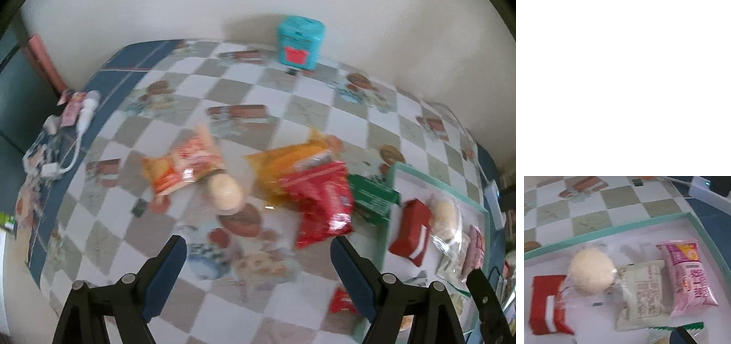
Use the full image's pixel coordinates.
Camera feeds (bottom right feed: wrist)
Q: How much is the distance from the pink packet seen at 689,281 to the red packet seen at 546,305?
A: approx 16.9 centimetres
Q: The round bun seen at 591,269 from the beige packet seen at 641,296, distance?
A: ~6.6 centimetres
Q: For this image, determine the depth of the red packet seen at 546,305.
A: Somewhere near 19.6 centimetres.
